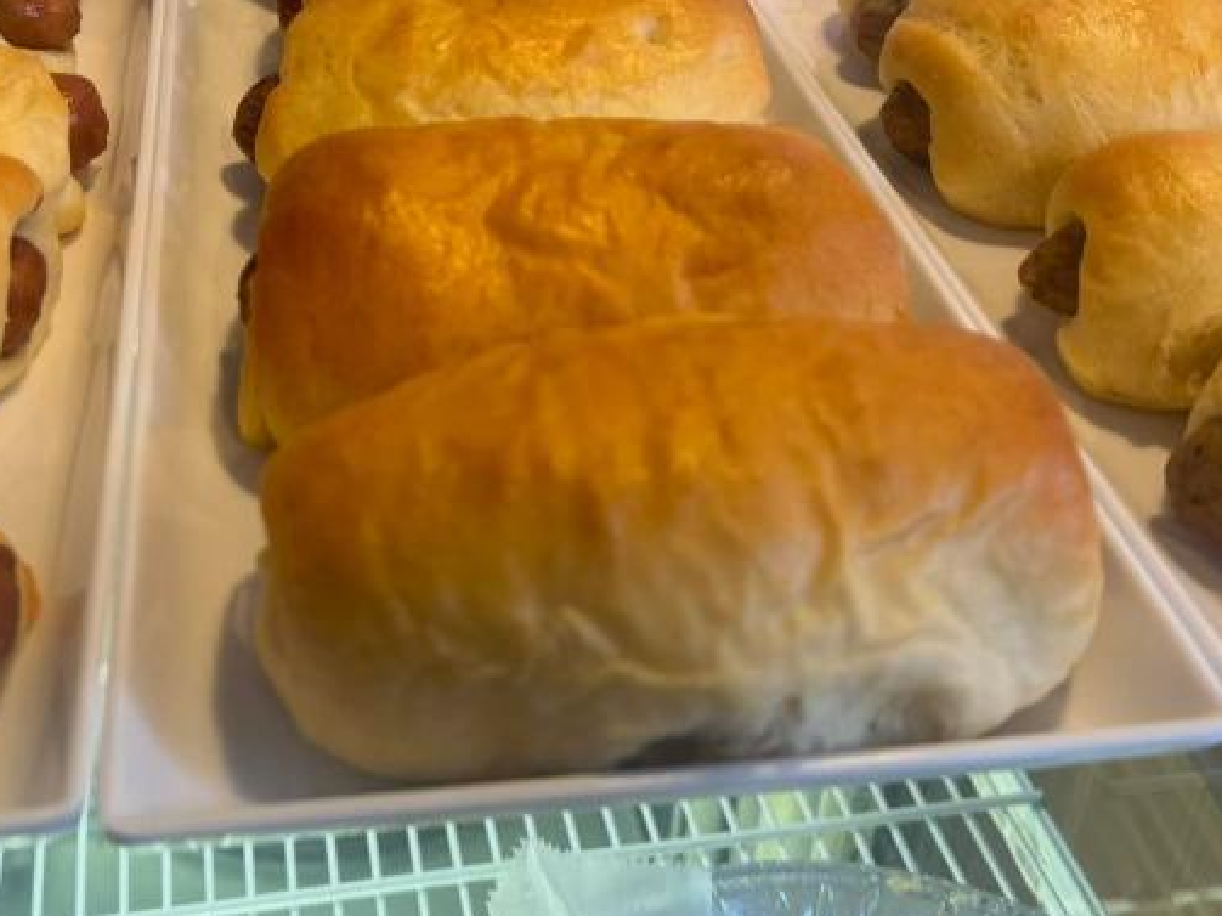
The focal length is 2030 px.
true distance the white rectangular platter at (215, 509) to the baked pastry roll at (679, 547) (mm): 95
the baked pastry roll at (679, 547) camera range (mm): 324
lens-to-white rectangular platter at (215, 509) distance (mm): 374
